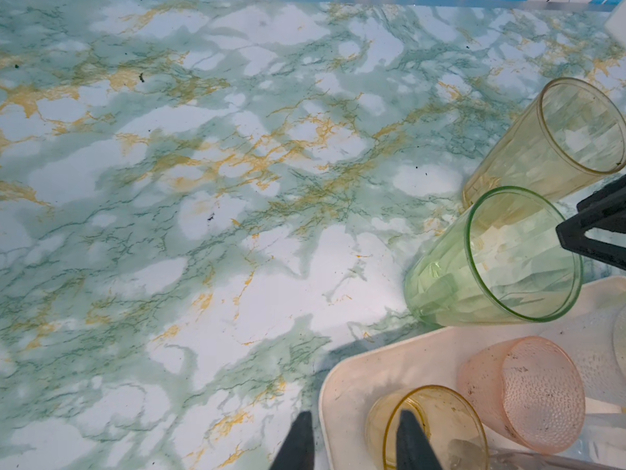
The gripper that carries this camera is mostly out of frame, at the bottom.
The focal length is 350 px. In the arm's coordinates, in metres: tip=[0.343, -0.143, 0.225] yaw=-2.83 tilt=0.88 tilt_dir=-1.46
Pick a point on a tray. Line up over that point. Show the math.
Tray: pixel (419, 360)
Spot straight below the gripper: (289, 399)
Error right in the picture ≈ 0.115 m
Error up in the picture ≈ 0.029 m
Picture right, in the arm's axes = (cos(yaw), sin(yaw)) = (cos(-2.83), sin(-2.83)) = (-0.952, -0.307)
Picture up, in the arm's axes = (-sin(yaw), cos(yaw)) = (0.307, -0.952)
Move = error right · picture right + error up · picture up = 0.115 · (-0.952, -0.307) + 0.029 · (0.307, -0.952) = (-0.101, -0.063) m
New position = tip + move = (0.343, -0.143) + (-0.101, -0.063) = (0.242, -0.206) m
Length of the move = √((-0.101)² + (-0.063)²) = 0.119 m
Lined up before the move (within 0.02 m)? 0.119 ≥ 0.02, so no
